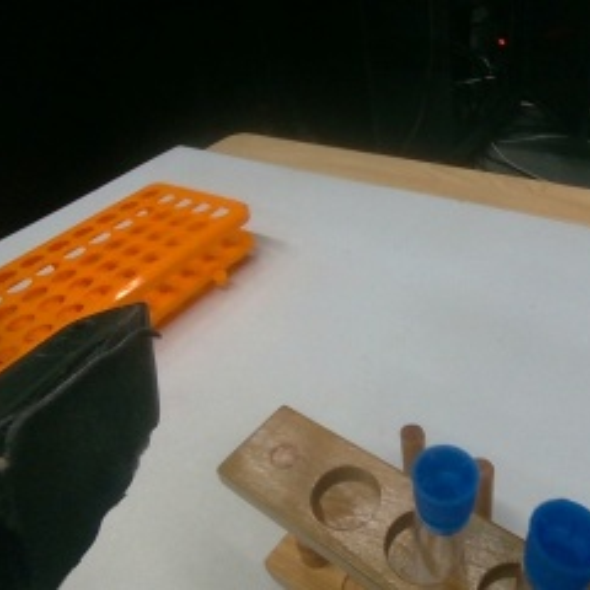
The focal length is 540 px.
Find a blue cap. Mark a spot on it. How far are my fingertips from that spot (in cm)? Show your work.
Where the fingertips would meet: pixel (402, 325), depth ≈ 11.2 cm
Blue cap: pixel (446, 473), depth ≈ 13.5 cm
Forward = object depth - fingertip depth = 13.5 - 11.2 = 2.3 cm
Right of the fingertips ≈ 1.3 cm
Down from the fingertips ≈ 3.9 cm
Total distance = sqrt(forward^2 + right^2 + down^2) = sqrt(2.3^2 + 1.3^2 + 3.9^2) = 4.7 cm
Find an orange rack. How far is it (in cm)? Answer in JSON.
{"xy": [156, 249], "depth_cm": 38.7}
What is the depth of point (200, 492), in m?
0.279
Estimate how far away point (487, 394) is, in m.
0.305
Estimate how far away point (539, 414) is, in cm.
28.9
